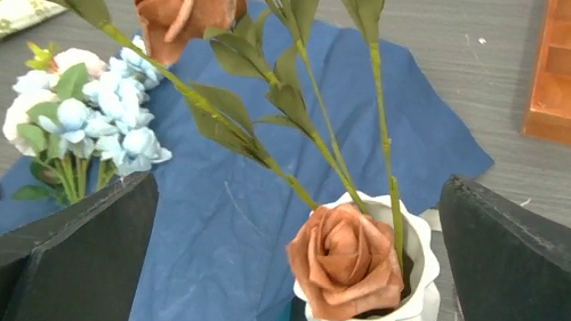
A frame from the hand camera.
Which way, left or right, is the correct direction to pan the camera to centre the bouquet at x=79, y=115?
Left
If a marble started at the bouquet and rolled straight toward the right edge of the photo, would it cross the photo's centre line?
Yes
